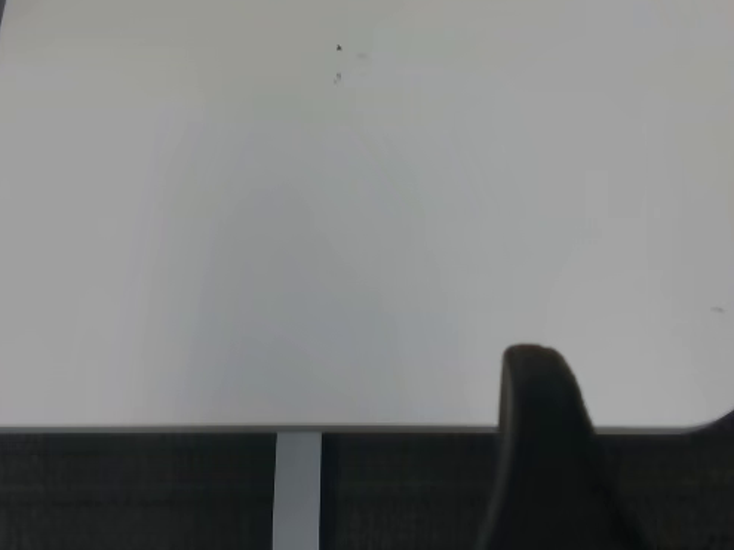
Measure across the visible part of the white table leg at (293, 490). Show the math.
True size ≈ 6.2 cm
Opposite edges: (275, 490), (319, 491)
Apparent size = √((319 - 275)² + (491 - 490)²) = 44 px
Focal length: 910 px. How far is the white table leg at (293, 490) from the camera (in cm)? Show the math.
Depth = focal length · true size / apparent size = 910 · 6.2 / 44 = 128.2 cm
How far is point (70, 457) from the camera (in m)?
1.33
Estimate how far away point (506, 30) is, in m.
0.58
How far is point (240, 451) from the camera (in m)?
1.31
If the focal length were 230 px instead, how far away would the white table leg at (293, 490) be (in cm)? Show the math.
Depth = focal length · true size / apparent size = 230 · 6.2 / 44 = 32.4 cm
